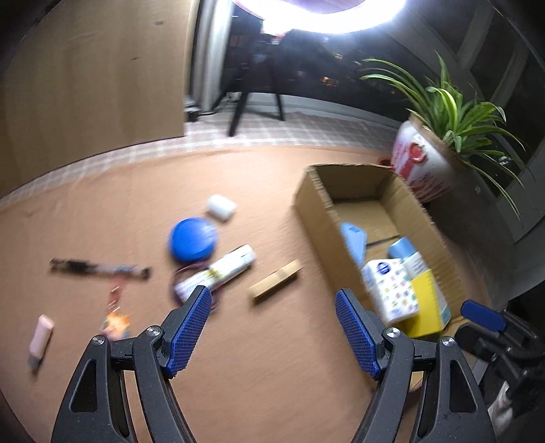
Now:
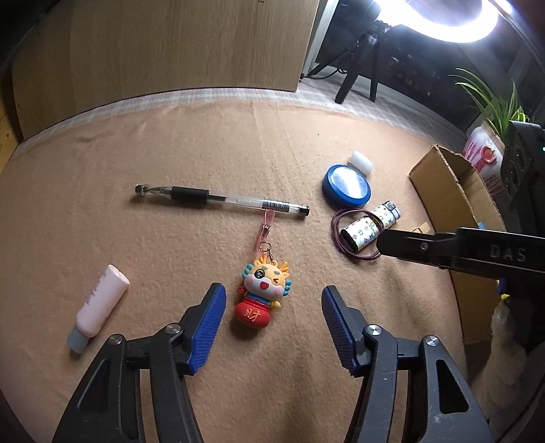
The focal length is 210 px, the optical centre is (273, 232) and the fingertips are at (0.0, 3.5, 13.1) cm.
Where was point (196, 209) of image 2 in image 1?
[84, 274]
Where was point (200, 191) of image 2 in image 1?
[82, 263]
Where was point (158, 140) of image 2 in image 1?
[67, 216]
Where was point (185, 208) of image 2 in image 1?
[79, 274]
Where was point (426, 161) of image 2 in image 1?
[304, 186]
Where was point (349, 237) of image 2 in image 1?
[180, 293]
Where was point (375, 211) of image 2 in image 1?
[218, 262]
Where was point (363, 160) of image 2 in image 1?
[221, 205]
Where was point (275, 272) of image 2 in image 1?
[115, 323]
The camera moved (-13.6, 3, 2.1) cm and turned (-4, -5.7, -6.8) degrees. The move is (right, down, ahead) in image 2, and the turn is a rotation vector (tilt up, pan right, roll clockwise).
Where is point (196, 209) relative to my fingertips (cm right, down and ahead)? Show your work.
In image 1: (84, 274)
Lens distortion: too large to triangulate
Estimated depth ≈ 15.8 cm
Right of the camera ≈ -6.1 cm
Down from the camera ≈ -1.9 cm
From the fingertips = (right, down, depth) − fingertips = (-6.1, -1.9, 15.8) − (0.0, 3.5, 13.1) = (-6.1, -5.4, 2.7) cm
Is that point where the fingertips would close? no
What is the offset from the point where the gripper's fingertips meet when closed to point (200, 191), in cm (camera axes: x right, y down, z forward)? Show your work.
In image 1: (82, 263)
Lens distortion: too large to triangulate
Estimated depth ≈ 15.5 cm
Right of the camera ≈ -5.7 cm
Down from the camera ≈ -3.2 cm
From the fingertips = (right, down, depth) − fingertips = (-5.7, -3.2, 15.5) − (0.0, 3.5, 13.1) = (-5.7, -6.7, 2.4) cm
Is that point where the fingertips would close? no
